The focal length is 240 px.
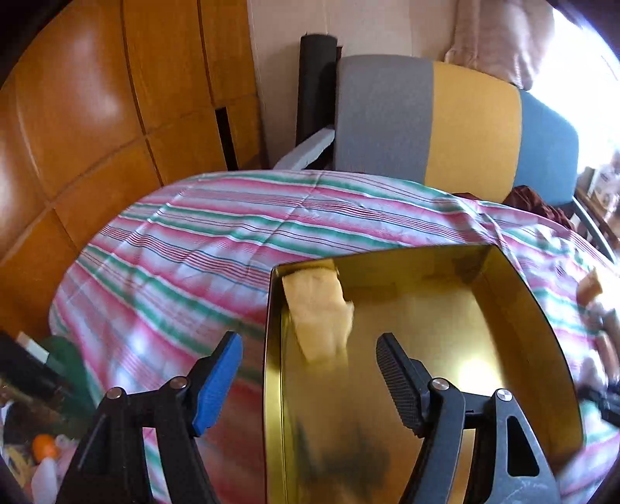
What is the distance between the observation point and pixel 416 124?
69.3 centimetres

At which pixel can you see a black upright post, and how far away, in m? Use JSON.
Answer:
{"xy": [316, 85], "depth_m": 0.786}

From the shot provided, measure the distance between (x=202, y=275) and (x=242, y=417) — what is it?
20.1 cm

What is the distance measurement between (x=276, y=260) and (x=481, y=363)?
28.1cm

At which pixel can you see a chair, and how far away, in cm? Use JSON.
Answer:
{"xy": [457, 124], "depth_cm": 61.8}

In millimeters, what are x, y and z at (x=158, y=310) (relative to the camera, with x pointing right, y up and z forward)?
(-199, -52, 268)

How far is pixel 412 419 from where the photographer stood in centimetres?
6.5

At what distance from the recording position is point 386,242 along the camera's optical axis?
0.322 m

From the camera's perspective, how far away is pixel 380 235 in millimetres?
334

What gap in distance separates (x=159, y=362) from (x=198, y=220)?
285 millimetres

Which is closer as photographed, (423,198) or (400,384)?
(400,384)

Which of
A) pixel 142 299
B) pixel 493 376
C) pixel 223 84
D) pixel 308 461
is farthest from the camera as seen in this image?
pixel 223 84

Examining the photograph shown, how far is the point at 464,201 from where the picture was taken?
1.407 ft

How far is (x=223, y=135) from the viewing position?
0.916 metres

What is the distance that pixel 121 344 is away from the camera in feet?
0.731

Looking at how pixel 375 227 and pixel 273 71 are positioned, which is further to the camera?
pixel 273 71

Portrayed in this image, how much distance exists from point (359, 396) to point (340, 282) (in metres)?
0.123

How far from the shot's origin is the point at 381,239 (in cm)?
32.8

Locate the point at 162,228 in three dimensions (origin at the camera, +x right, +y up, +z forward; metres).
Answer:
(-0.293, 0.086, 0.411)

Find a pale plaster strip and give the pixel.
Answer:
(279, 57)
